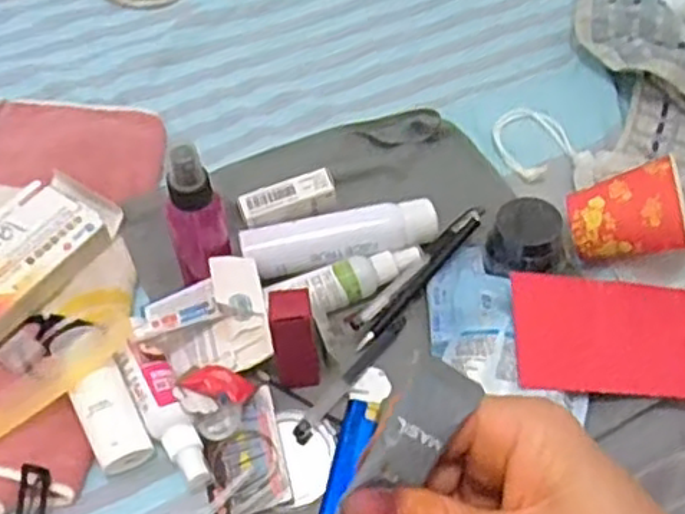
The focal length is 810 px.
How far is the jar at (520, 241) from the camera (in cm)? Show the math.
Opposite edges: (485, 237), (565, 238)
Actual span ≈ 6.0 cm
Span in pixels = √((565 - 485)² + (238 - 237)²) = 80 px
Distance from the camera = focal length × actual span / span in pixels = 810 × 6.0 / 80 = 60.8 cm
